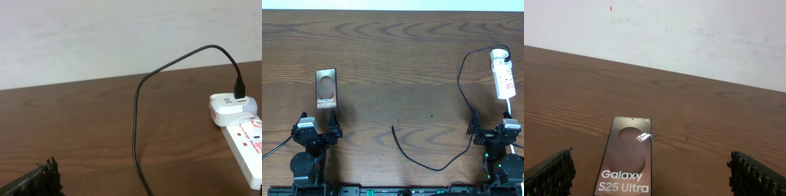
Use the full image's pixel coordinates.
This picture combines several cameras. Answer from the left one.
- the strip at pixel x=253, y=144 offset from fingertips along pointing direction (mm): 178
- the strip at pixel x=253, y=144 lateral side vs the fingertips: right
